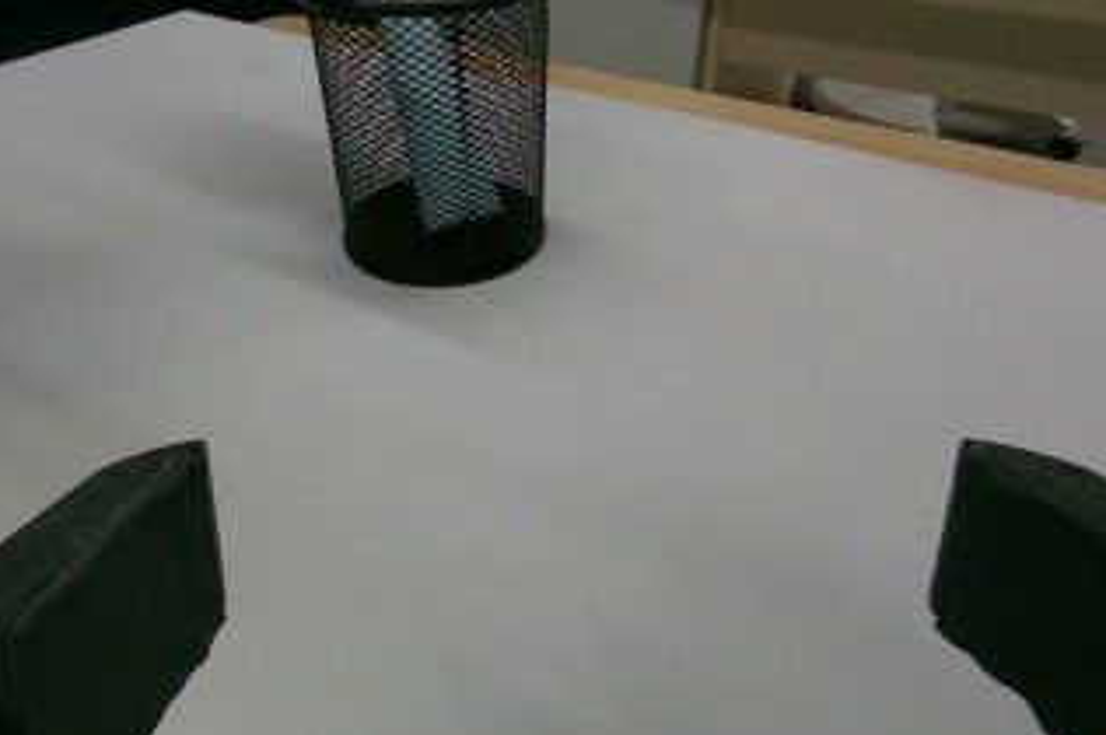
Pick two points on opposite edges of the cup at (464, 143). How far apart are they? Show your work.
Physical size ≈ 7.6 cm
Opposite edges: (330, 143), (544, 143)
Apparent size = 544 − 330 = 214 px
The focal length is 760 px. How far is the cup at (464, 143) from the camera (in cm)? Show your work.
Depth = focal length × physical size / apparent size = 760 × 7.6 / 214 = 27.0 cm
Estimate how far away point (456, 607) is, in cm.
18.1
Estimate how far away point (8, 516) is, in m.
0.206
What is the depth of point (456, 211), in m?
0.271
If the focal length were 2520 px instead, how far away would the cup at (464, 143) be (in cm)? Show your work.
Depth = focal length × physical size / apparent size = 2520 × 7.6 / 214 = 89.5 cm
